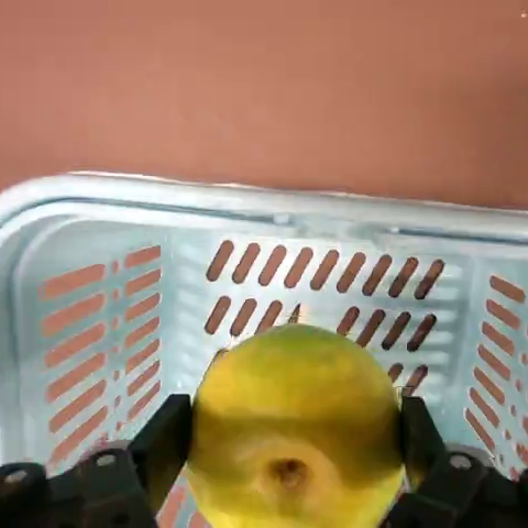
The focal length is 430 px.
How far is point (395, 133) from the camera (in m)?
0.333
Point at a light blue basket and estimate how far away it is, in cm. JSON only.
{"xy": [110, 285], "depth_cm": 26.8}
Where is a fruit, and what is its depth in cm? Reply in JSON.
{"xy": [295, 440], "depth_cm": 12.5}
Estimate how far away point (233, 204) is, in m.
0.168
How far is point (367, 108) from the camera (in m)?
0.329
